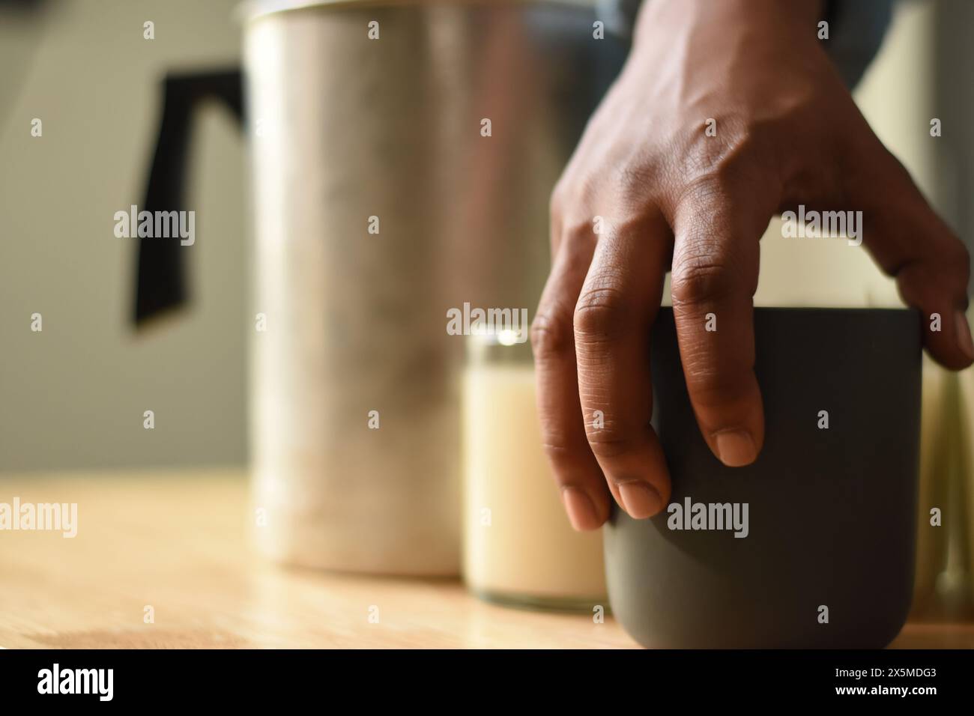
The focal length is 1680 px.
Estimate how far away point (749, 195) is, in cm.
43.8
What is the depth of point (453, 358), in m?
0.578
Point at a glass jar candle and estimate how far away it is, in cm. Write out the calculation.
Location: (517, 491)
Edges: (480, 333), (545, 606)
Size in the image = √((545 - 480)² + (606 - 333)²) = 281 px
Physical size ≈ 8.8 cm
Distance = focal length × physical size / size in the image = 1680 × 8.8 / 281 = 52.6 cm
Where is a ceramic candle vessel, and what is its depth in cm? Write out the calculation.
Location: (786, 501)
Edges: (692, 647), (897, 311)
Size in the image = √((897 - 692)² + (647 - 311)²) = 394 px
Physical size ≈ 10.1 cm
Distance = focal length × physical size / size in the image = 1680 × 10.1 / 394 = 43.1 cm
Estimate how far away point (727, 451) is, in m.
0.423
